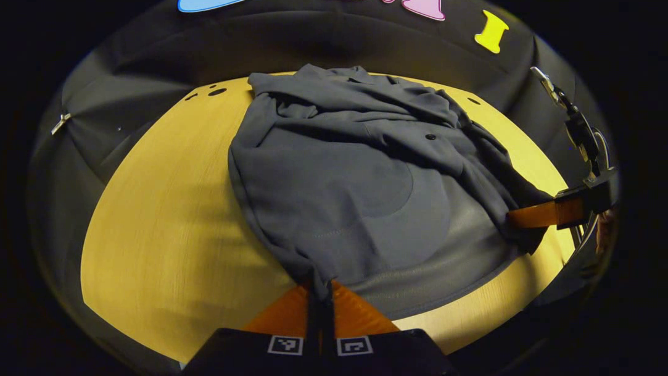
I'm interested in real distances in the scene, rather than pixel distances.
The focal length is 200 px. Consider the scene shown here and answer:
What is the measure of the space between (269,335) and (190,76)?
2.428 ft

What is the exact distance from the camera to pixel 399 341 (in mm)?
54

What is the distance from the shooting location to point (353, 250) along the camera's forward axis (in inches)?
5.77

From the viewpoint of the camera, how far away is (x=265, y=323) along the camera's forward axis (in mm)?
72

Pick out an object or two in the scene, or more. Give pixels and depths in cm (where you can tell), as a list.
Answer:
- yellow wooden table (162, 238): 14.0 cm
- metal clip (60, 124)
- black cloth wall (174, 52)
- dark grey buttoned garment (359, 176): 19.6 cm

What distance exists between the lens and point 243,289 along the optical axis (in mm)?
121

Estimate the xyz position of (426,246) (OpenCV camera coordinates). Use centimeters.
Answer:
(8.1, 5.6, 15.0)

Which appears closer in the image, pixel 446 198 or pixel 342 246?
pixel 342 246

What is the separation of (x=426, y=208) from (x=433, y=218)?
0.01 m

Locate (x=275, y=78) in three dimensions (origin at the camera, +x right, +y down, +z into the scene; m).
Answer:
(-0.110, -0.247, 0.320)

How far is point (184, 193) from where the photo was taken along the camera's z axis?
181mm

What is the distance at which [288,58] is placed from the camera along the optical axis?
1.522 ft

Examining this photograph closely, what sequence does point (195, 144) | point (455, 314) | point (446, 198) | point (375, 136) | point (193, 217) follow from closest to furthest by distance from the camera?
point (455, 314), point (193, 217), point (446, 198), point (375, 136), point (195, 144)

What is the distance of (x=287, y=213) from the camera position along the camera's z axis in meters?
0.16

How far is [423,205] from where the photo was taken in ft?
0.58

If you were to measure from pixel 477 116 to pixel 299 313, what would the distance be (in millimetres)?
591

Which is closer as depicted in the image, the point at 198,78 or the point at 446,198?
the point at 446,198

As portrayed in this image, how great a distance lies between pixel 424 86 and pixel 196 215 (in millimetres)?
694
